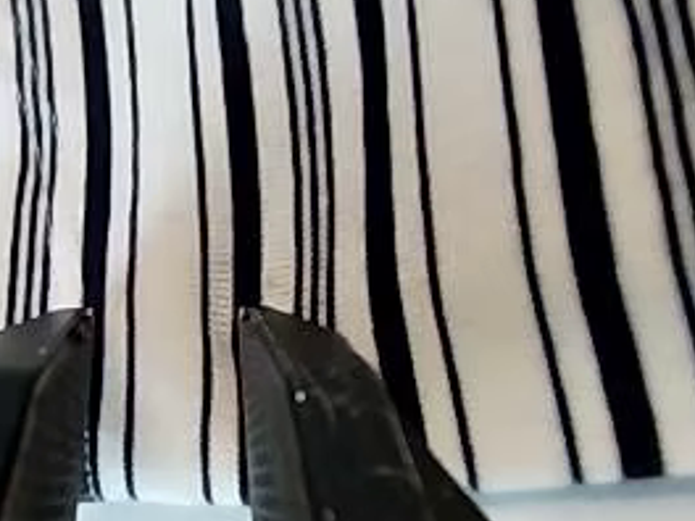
farther item, point (406, 338) vs point (75, 485): point (406, 338)
range to point (427, 85): 4 inches
distance camera to point (214, 135): 4 inches
point (103, 98) depth from viewpoint: 5 inches
point (654, 517) observed depth: 4 inches
